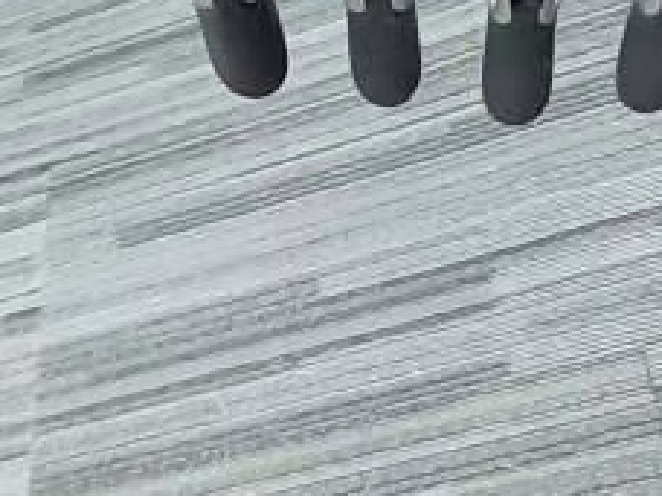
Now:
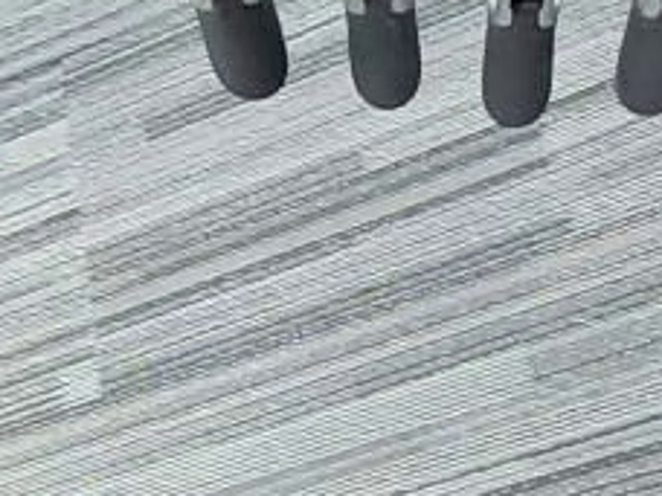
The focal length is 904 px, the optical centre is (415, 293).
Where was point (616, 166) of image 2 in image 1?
[559, 316]
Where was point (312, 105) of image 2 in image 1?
[279, 229]
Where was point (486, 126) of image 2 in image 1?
[437, 266]
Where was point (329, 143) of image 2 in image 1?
[290, 267]
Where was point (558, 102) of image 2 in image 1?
[507, 251]
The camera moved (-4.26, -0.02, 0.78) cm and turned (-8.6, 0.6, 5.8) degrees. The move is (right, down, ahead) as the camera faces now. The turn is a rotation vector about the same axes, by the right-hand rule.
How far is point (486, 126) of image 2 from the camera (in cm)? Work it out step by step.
Same point in image 1: (437, 266)
Lens distortion: small
Corrected for the turn = (437, 266) rotated by (8.6, -0.6, -5.8) degrees = (418, 127)
Parallax in x = 418 - 486 = -68 px
Pixels from centre = 418 - 415 = 3 px
Depth = (focal length * move right - pixels from centre * move ahead) / parallax = (904 * (-4.26) - 3 * 0.78) / (-68) = (-3851.04 - 2.34) / (-68) = -3853.38 / (-68) = 56.7 cm
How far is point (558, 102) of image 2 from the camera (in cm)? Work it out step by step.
Same point in image 1: (507, 251)
Lens distortion: small
Corrected for the turn = (507, 251) rotated by (8.6, -0.6, -5.8) degrees = (487, 104)
Parallax in x = 487 - 558 = -71 px
Pixels from centre = 487 - 415 = 72 px
Depth = (focal length * move right - pixels from centre * move ahead) / parallax = (904 * (-4.26) - 72 * 0.78) / (-71) = (-3851.04 - 56.16) / (-71) = -3907.2 / (-71) = 55.0 cm
